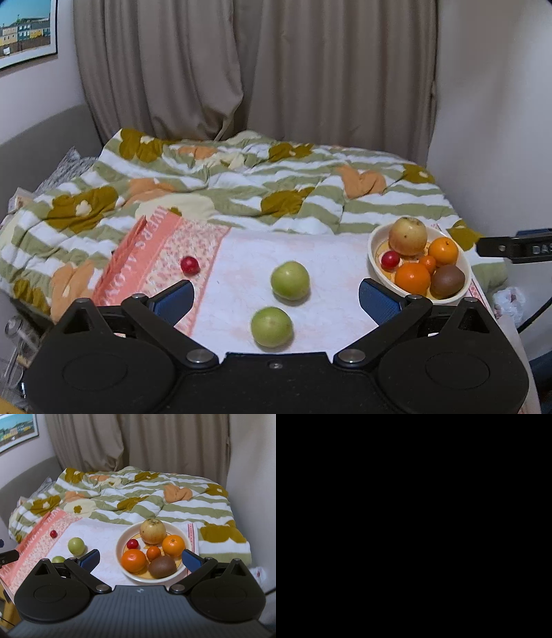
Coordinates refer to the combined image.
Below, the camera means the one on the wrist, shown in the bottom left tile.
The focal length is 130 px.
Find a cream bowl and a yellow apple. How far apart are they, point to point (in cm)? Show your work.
Cream bowl: pixel (121, 541), depth ≈ 35.6 cm
Yellow apple: pixel (152, 531), depth ≈ 33.2 cm
Offset in the image plane ≈ 9.2 cm
Depth offset = 35.6 - 33.2 = 2.4 cm
Distance = sqrt(offset in the image plane^2 + depth offset^2) = sqrt(9.2^2 + 2.4^2) = 9.5 cm
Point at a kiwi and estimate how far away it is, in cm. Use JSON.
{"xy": [162, 566], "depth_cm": 26.7}
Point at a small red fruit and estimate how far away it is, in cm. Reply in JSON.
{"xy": [53, 533], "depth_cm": 41.8}
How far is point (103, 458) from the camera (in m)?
1.33
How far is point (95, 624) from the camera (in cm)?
3.3
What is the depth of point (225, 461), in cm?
94.9
